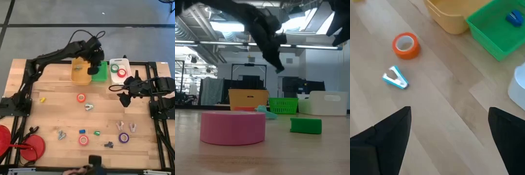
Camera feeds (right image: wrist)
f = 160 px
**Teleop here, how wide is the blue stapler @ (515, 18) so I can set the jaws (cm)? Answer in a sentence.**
The width across the blue stapler @ (515, 18) works out to 3.5 cm.

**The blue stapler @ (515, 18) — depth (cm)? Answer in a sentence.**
The picture puts the blue stapler @ (515, 18) at a depth of 34.6 cm.

